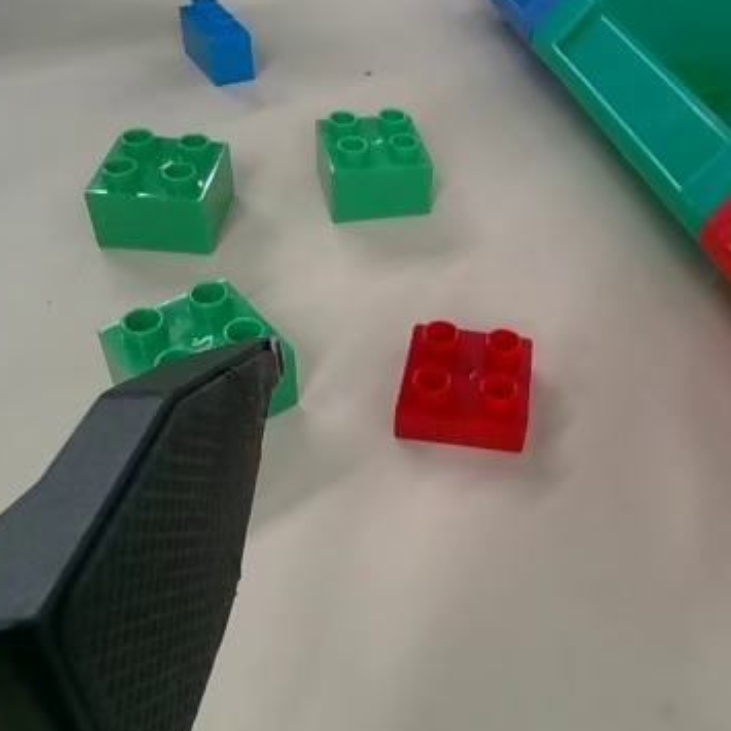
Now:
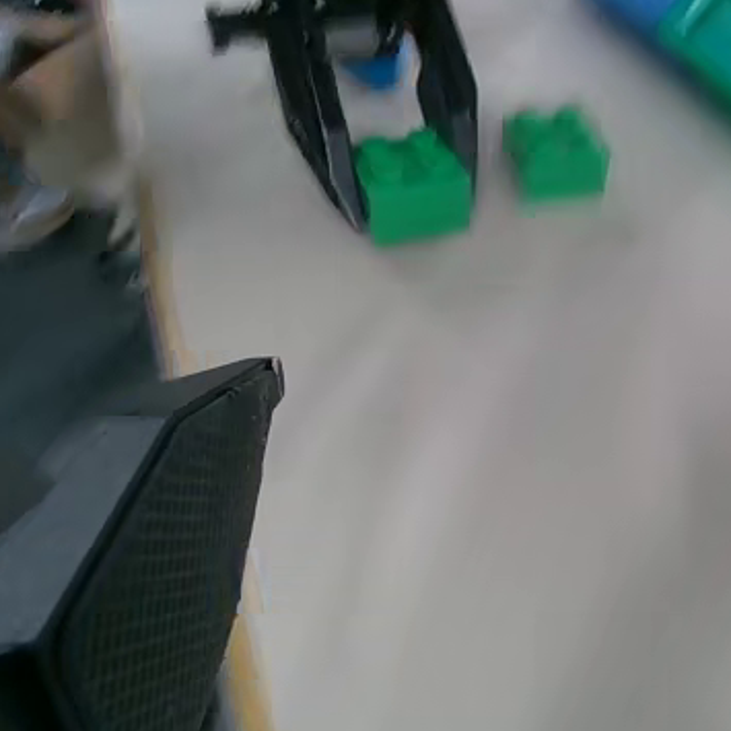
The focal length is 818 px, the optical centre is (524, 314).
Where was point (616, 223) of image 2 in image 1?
[436, 248]
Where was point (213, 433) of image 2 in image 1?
on the gripper
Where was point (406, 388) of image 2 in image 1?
hidden
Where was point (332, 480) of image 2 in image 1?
out of view
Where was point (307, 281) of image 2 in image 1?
[59, 286]
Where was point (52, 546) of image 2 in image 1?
on the gripper
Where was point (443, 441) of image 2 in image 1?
hidden
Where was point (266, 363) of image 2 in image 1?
on the gripper
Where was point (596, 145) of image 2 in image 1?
[424, 160]
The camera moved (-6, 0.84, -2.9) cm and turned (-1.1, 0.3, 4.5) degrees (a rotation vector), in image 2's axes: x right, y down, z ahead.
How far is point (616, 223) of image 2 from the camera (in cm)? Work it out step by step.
Same point in image 1: (436, 248)
Lens distortion: small
Without the rotation = (436, 248) rotated by (1.1, -0.3, -4.5) degrees = (426, 239)
Shift in x = 426 - 616 = -190 px
Pixels from centre = 426 - 524 = -98 px
Depth = (focal length * move right - pixels from centre * move ahead) / shift = (818 * (-6) - (-98) * (-2.9)) / (-190) = (-4908 - 284.2) / (-190) = -5192.2 / (-190) = 27.3 cm
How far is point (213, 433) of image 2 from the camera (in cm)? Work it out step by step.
Same point in image 1: it moves with the camera, so can't triangulate
Depth ~ 8.1 cm
